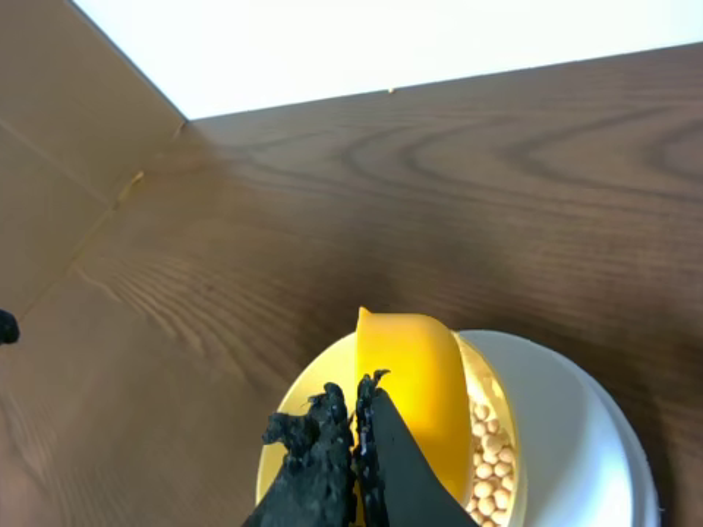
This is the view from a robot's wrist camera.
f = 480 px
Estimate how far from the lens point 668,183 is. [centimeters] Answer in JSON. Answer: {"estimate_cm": 28.4}
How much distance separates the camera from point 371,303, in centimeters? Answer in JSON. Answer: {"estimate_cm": 35.9}
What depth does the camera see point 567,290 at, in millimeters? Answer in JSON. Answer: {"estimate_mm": 280}
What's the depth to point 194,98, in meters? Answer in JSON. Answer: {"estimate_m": 0.821}
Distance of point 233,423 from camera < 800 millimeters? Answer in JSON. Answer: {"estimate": true}
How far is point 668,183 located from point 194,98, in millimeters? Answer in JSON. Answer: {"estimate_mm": 750}
